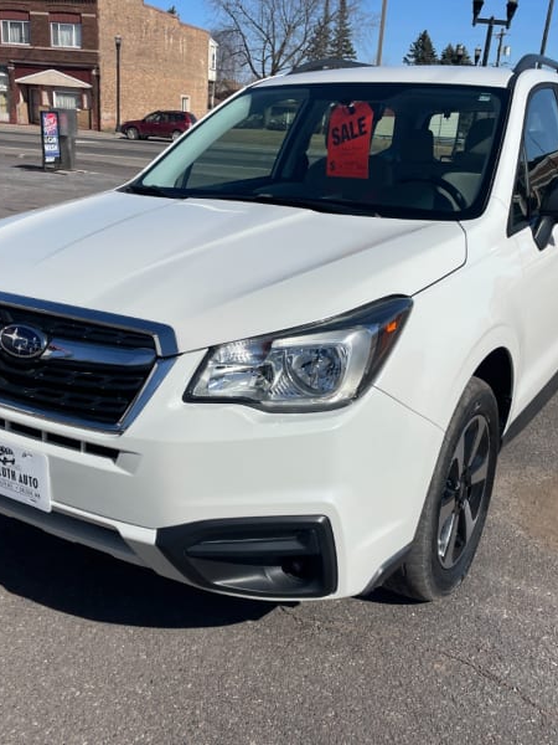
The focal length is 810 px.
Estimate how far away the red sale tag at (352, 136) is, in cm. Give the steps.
Endpoints: (353, 102), (346, 178)
Real span: about 34.4 cm
Span in pixels = sqrt((353 - 346)^2 + (178 - 102)^2) = 76 px
Distance = focal length * real span / span in pixels = 810 * 34.4 / 76 = 366.6 cm
